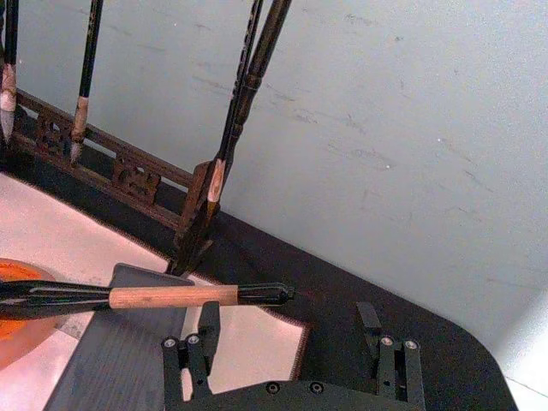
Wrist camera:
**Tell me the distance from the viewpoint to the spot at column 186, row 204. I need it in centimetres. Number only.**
30.4

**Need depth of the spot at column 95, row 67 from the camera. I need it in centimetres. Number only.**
47.4

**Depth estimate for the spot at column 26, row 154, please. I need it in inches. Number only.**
16.1

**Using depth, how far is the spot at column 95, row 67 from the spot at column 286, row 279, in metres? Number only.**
0.397

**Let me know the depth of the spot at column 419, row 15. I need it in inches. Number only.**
13.7

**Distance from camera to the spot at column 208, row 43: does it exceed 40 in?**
no

